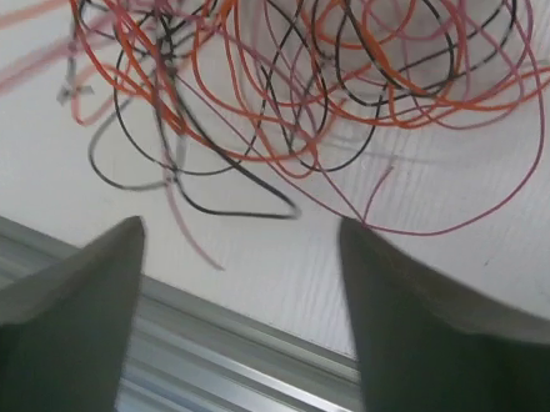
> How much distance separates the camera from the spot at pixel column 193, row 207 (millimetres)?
About 282 mm.
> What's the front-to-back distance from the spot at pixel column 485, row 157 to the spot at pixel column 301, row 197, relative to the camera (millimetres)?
The gap is 38 mm.
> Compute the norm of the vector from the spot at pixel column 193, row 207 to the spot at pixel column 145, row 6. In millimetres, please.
Roughly 113 mm in a straight line.
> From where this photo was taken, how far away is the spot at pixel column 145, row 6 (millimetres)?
Its depth is about 237 mm.
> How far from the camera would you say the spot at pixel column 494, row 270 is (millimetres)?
239 mm.
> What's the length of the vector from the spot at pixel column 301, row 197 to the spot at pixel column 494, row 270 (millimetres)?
About 98 mm apart.
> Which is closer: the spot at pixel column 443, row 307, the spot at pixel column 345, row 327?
the spot at pixel column 443, row 307
